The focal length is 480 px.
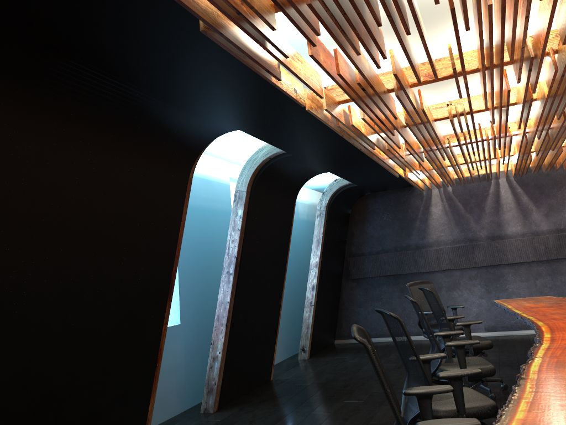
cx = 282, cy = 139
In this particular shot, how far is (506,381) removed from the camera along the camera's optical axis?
598 centimetres

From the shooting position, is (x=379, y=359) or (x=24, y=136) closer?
(x=379, y=359)

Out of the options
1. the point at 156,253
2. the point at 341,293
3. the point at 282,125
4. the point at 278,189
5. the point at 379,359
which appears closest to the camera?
the point at 379,359

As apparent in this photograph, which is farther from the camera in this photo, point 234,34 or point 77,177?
point 77,177

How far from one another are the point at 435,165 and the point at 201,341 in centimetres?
447

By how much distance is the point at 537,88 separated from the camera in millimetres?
5255

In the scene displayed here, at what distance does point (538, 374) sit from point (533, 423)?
935 mm

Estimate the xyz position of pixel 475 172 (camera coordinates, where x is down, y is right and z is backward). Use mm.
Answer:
(672, 3955, -9982)

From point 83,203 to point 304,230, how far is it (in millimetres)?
7989

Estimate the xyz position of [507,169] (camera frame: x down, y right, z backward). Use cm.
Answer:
(52, 395, -855)

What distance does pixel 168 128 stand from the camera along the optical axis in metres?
4.51

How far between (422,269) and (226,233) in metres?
4.41

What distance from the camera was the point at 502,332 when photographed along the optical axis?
30.2ft

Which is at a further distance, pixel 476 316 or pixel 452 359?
pixel 476 316

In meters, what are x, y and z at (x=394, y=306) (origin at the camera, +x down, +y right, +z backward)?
(3.45, 2.32, -10.06)

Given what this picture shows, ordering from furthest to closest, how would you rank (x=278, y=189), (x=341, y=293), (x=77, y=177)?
(x=341, y=293) → (x=278, y=189) → (x=77, y=177)

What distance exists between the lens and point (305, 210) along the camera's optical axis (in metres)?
11.8

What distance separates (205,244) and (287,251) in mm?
1310

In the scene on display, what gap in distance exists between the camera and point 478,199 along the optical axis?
32.3 feet

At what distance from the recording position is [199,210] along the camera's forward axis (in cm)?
745

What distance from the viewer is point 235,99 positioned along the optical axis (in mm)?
4180

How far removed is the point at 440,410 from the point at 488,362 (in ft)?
4.97

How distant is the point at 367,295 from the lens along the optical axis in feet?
33.9
